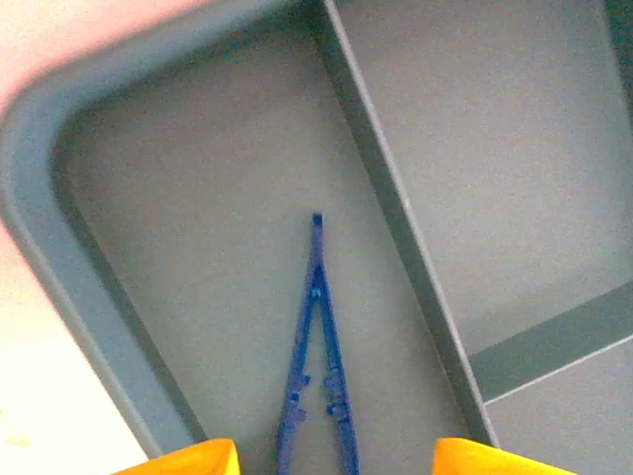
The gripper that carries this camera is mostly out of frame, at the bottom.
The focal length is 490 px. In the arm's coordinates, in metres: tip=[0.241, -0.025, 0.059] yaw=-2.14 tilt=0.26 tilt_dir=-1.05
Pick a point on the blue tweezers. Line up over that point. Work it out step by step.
Blue tweezers: at (337, 379)
Where the gripper would land: (315, 375)
Gap right in the image ≈ 0.006 m
Gap up in the image ≈ -0.001 m
Image right, in the arm's axes = (cos(yaw), sin(yaw)) = (cos(-2.14), sin(-2.14)) = (-0.539, -0.842)
Image up, in the arm's axes = (-sin(yaw), cos(yaw)) = (0.842, -0.539)
Move = gap right × image right + gap up × image up = 0.006 × (-0.539, -0.842) + (-0.001) × (0.842, -0.539) = (-0.004, -0.005) m
New position = tip + move = (0.241, -0.025) + (-0.004, -0.005) = (0.237, -0.030) m
Length of the move = √((-0.004)² + (-0.005)²) = 0.006 m
Lined up before moving (within 0.02 m)? 0.006 < 0.02, so yes
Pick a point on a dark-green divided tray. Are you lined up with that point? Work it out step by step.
Dark-green divided tray: at (39, 236)
Where the gripper would land: (315, 375)
Gap right in the image ≈ -0.058 m
Gap up in the image ≈ 0.044 m
Image right, in the arm's axes = (cos(yaw), sin(yaw)) = (cos(-2.14), sin(-2.14)) = (-0.539, -0.842)
Image up, in the arm's axes = (-sin(yaw), cos(yaw)) = (0.842, -0.539)
Move = gap right × image right + gap up × image up = -0.058 × (-0.539, -0.842) + 0.044 × (0.842, -0.539) = (0.068, 0.025) m
New position = tip + move = (0.241, -0.025) + (0.068, 0.025) = (0.309, 0.000) m
Length of the move = √(0.068² + 0.025²) = 0.072 m
Lined up (within 0.02 m)? 0.072 ≥ 0.02, so no
